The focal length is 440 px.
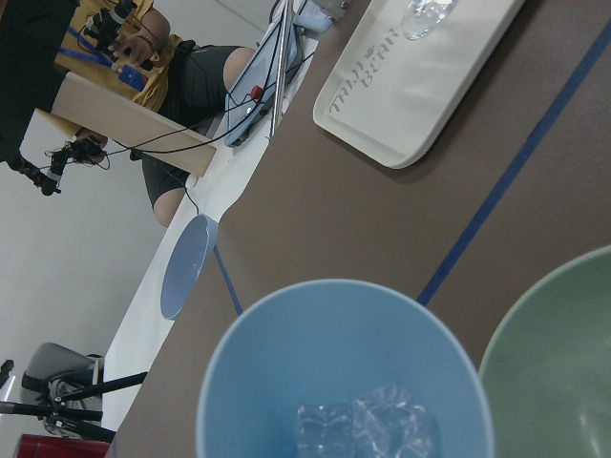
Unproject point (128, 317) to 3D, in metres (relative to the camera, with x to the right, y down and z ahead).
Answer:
(-0.551, 0.266, 1.378)

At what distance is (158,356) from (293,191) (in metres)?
0.388

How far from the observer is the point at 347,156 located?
45.3 centimetres

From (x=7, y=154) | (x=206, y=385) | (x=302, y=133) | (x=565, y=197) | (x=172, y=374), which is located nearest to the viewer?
(x=206, y=385)

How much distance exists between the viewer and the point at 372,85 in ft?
1.500

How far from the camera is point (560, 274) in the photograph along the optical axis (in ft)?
0.592

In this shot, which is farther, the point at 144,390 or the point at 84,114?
the point at 84,114

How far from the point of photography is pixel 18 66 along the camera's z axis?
3.184ft

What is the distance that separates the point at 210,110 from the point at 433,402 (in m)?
1.378

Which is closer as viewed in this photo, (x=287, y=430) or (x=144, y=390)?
(x=287, y=430)

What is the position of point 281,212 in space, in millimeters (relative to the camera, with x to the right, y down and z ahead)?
(-30, -23, 532)

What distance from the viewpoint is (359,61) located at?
49.8cm

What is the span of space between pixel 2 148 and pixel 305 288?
1.133m

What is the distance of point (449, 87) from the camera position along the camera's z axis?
0.360 metres

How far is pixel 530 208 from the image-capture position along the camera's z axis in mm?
266

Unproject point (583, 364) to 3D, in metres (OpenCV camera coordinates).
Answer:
(0.123, 0.059, 0.196)

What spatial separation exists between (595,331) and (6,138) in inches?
47.78

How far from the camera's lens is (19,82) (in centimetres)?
98.7

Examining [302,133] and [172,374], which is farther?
[172,374]

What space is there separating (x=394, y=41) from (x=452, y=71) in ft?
0.363

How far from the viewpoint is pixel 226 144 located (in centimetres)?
105.9

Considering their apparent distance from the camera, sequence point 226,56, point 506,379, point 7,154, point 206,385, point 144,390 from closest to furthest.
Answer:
1. point 206,385
2. point 506,379
3. point 144,390
4. point 7,154
5. point 226,56

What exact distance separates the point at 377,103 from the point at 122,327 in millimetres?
1231
